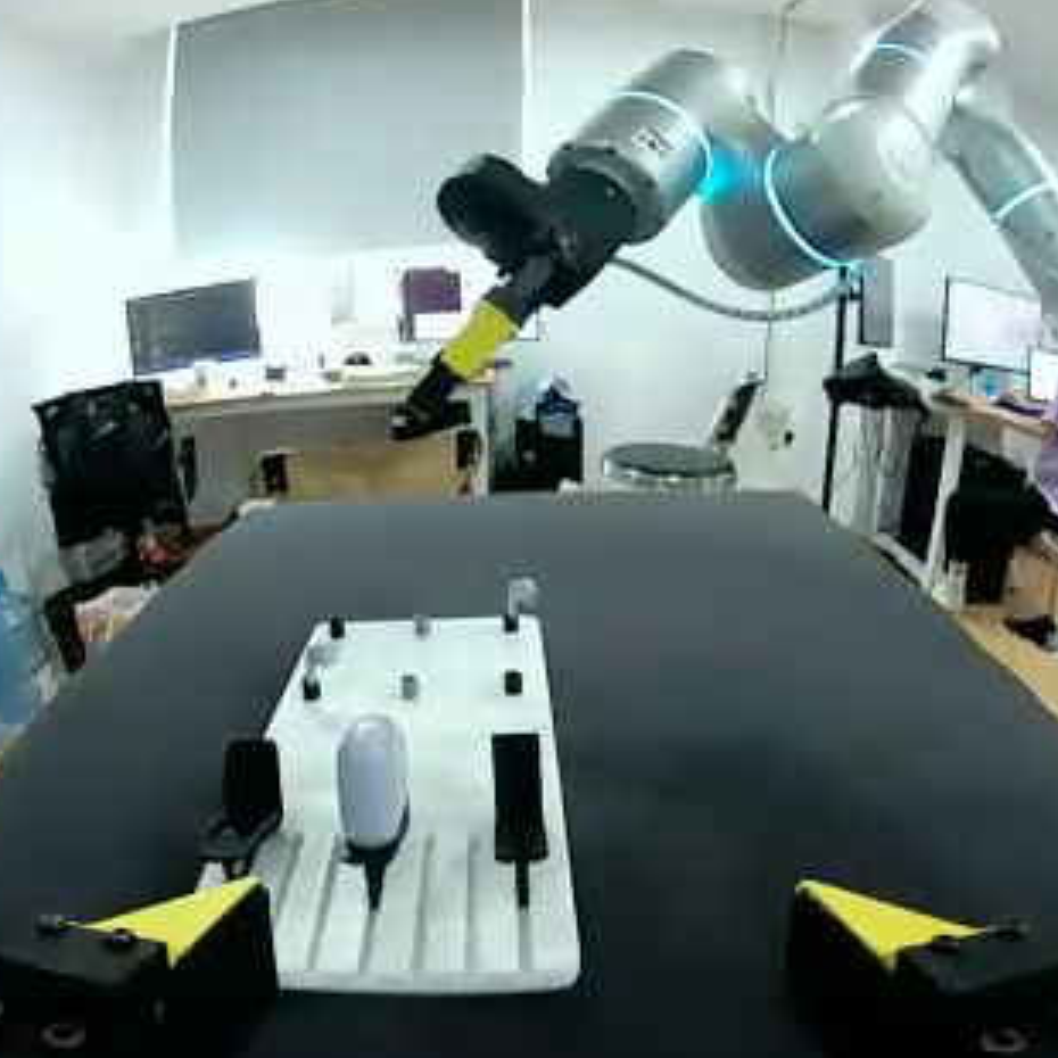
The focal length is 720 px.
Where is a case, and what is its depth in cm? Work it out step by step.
Location: (377, 786)
Edges: (372, 715), (372, 861)
Size in the image = 861 − 715 = 146 px
Real size ≈ 5.8 cm
Depth = focal length × real size / size in the image = 720 × 5.8 / 146 = 28.6 cm
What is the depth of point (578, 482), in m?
2.721
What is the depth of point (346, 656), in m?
0.461
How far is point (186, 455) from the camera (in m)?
2.201
